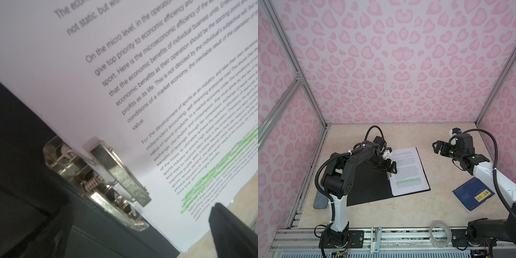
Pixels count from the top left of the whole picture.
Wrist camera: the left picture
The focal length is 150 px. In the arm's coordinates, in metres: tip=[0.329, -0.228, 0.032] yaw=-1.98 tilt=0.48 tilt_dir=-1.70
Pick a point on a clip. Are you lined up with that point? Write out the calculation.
Clip: at (118, 176)
Spot straight below the gripper: (128, 191)
Offset right in the picture ≈ -0.007 m
Offset up in the picture ≈ 0.016 m
Picture right, in the arm's axes = (cos(yaw), sin(yaw)) = (cos(-1.98), sin(-1.98)) = (-0.398, -0.917)
Picture up, in the arm's axes = (-sin(yaw), cos(yaw)) = (0.917, -0.398)
Move = offset right · picture right + offset up · picture up = -0.007 · (-0.398, -0.917) + 0.016 · (0.917, -0.398) = (0.017, 0.000) m
Target = tip + move = (0.329, -0.228) + (0.017, 0.000) = (0.346, -0.228) m
Distance to move = √(0.017² + 0.000²) = 0.017 m
Lined up (within 0.02 m)? 0.017 < 0.02, so yes
